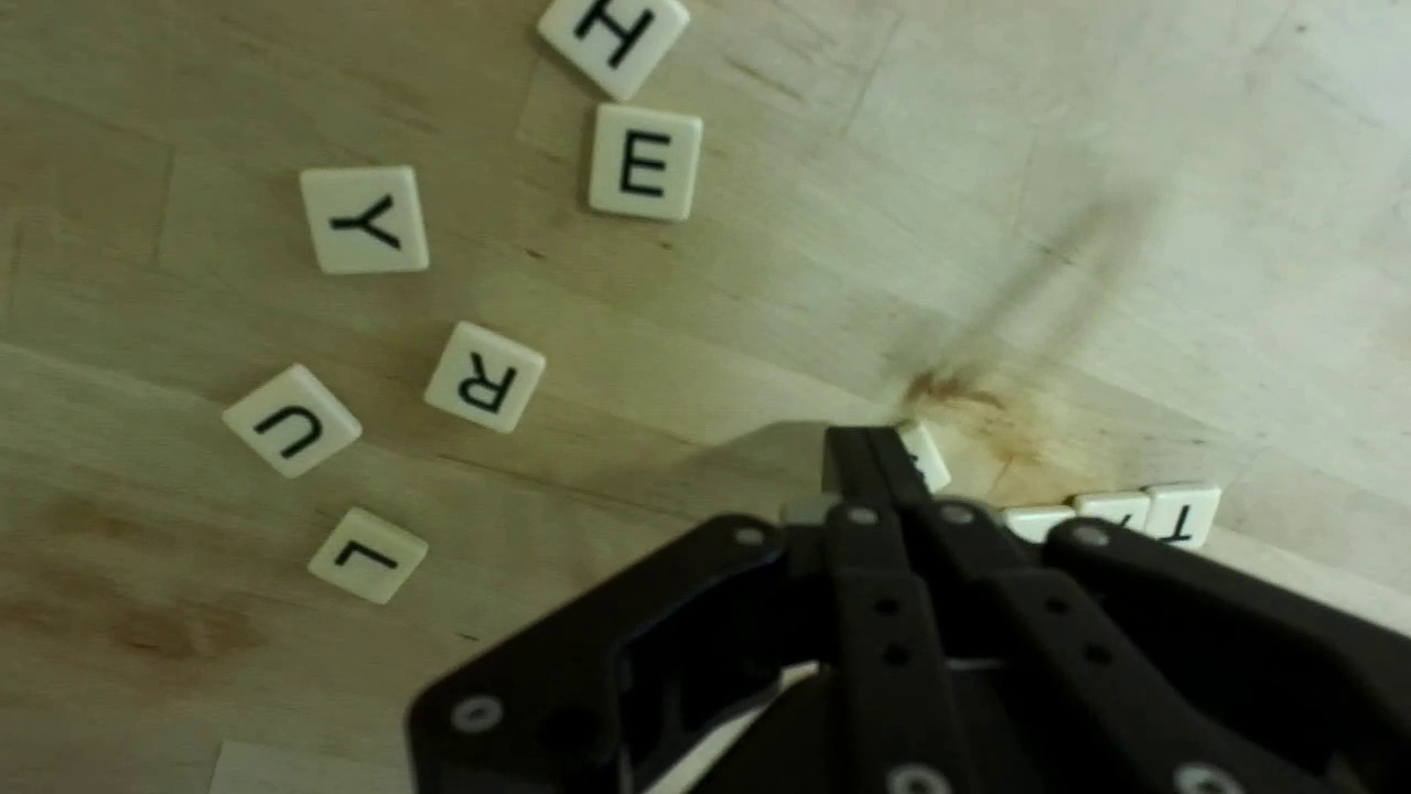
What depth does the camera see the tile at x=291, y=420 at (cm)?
It's 15.9cm away.
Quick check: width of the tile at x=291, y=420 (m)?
Best guess: 0.018m.
